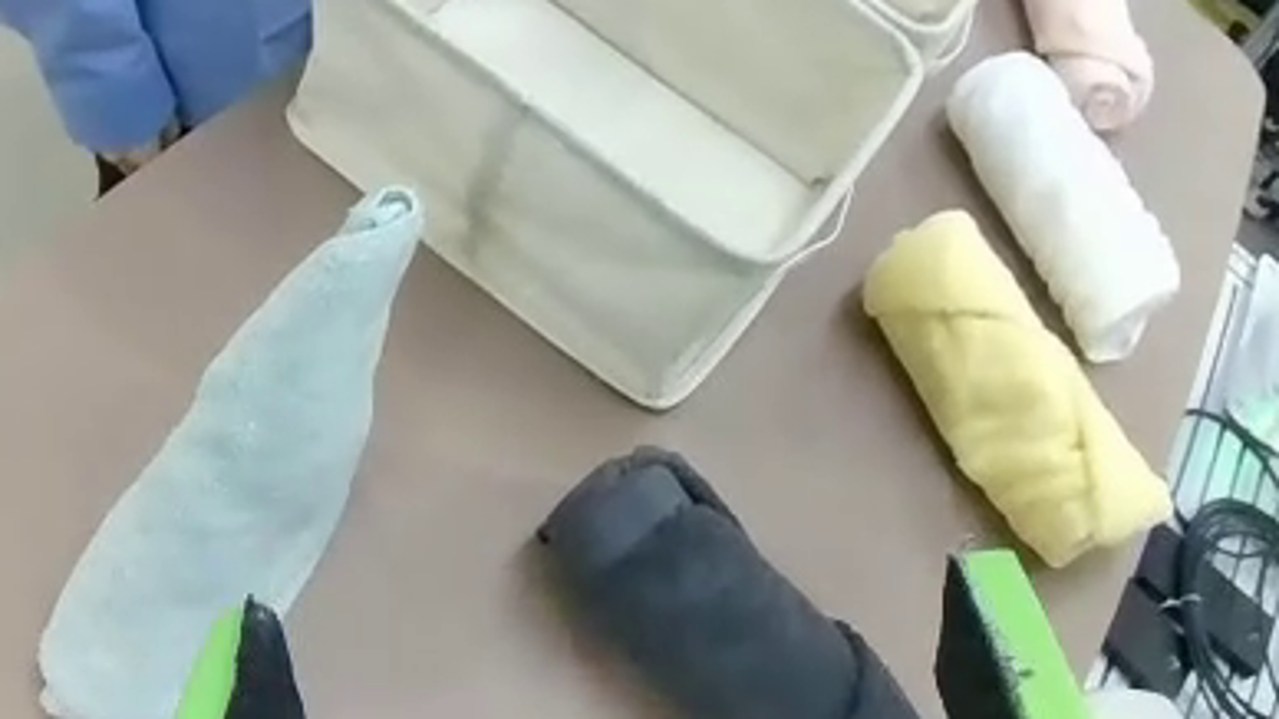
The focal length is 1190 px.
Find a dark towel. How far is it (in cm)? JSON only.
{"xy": [782, 687], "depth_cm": 49.0}
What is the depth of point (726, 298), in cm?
54.5
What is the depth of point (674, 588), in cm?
50.1
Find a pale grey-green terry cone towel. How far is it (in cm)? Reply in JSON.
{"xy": [225, 516], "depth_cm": 45.6}
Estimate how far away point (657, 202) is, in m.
0.527
